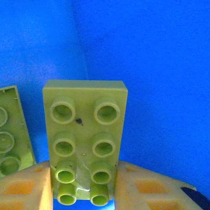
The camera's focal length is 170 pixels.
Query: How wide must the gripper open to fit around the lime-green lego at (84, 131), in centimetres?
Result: Roughly 3.2 cm.
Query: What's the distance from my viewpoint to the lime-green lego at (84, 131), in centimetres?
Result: That's 7.4 cm.
